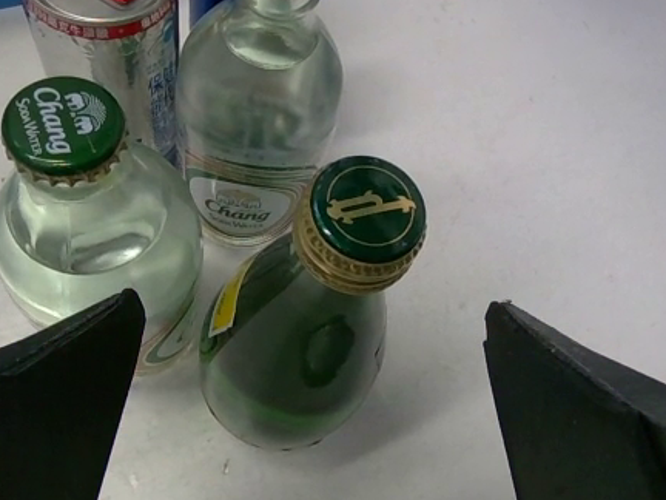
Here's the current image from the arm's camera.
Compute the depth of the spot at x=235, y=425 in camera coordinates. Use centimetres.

About 22.6 cm

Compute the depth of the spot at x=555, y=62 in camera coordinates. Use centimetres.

About 42.2 cm

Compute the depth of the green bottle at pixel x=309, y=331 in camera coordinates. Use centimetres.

About 17.0 cm

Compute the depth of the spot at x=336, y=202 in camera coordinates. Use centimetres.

About 12.6 cm

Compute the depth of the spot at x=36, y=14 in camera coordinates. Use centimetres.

About 19.6 cm

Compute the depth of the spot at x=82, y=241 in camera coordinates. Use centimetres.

About 16.2 cm

